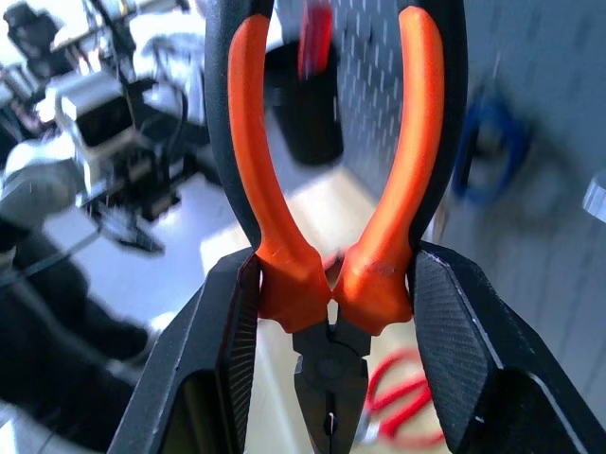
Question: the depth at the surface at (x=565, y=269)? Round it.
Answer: Approx. 0.26 m

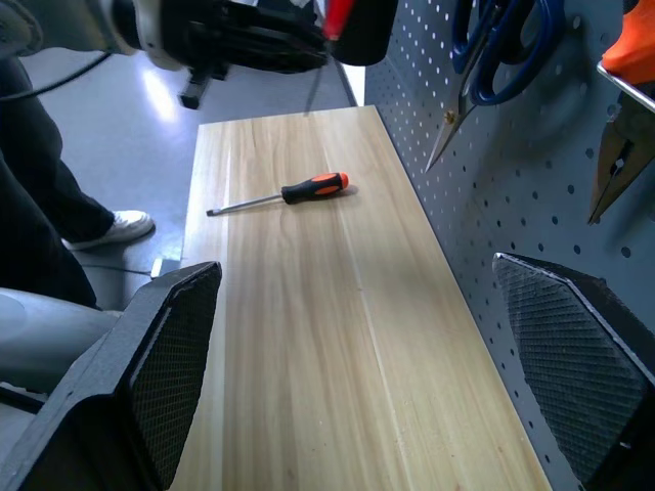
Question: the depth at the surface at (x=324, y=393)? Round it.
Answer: Approx. 0.34 m

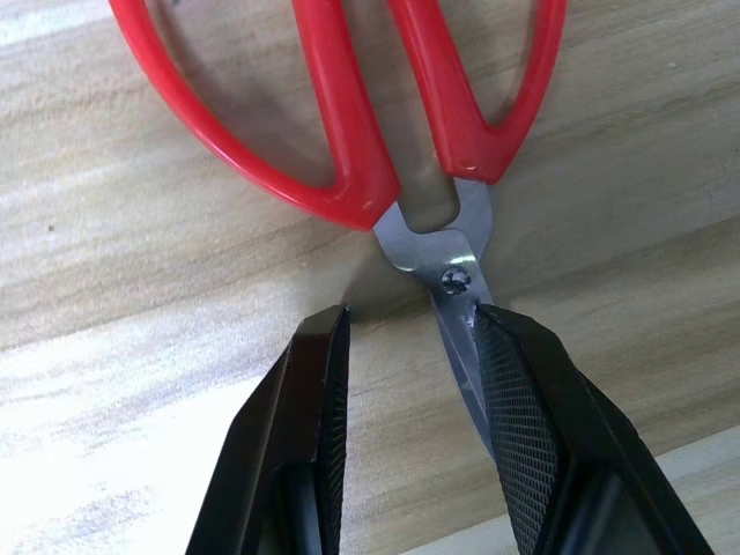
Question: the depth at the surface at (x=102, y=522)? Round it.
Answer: Approx. 0.11 m

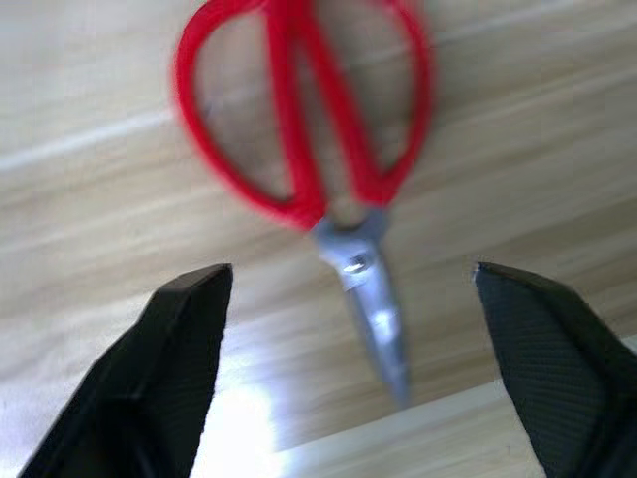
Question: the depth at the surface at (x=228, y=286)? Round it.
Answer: Approx. 0.10 m

